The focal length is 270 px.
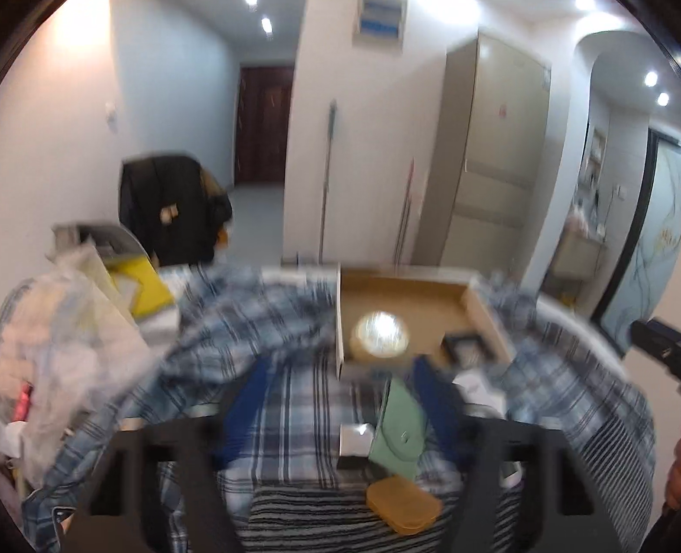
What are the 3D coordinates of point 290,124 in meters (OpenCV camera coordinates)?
(-0.313, -0.961, 1.463)

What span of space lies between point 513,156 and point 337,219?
119.9cm

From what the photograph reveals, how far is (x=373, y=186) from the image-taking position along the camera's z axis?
66.26 inches

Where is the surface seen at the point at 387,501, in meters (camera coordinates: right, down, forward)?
(0.036, 0.173, 0.148)

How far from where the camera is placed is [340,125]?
1482mm

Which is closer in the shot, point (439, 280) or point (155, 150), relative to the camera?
point (439, 280)

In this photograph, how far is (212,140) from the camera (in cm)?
289.1

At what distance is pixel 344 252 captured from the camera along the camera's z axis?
1.913 meters

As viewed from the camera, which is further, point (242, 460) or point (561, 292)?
point (561, 292)

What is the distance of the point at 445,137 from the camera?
4.462ft

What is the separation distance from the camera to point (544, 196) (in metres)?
1.362

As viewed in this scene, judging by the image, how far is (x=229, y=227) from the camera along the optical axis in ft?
8.568

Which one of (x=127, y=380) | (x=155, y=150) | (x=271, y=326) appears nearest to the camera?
(x=127, y=380)

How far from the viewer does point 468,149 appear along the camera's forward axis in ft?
3.698

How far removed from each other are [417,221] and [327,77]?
3.834ft

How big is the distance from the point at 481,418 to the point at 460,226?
145.6 centimetres

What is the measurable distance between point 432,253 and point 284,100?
350.1cm

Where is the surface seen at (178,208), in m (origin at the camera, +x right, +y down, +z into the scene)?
(-0.837, -0.360, 1.169)

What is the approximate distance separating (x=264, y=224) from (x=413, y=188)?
5.476 feet

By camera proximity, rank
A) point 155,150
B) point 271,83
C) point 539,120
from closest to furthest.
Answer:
1. point 539,120
2. point 155,150
3. point 271,83

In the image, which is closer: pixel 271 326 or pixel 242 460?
pixel 242 460

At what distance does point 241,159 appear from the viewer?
386.9 centimetres

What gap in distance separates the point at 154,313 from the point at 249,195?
378.0 cm
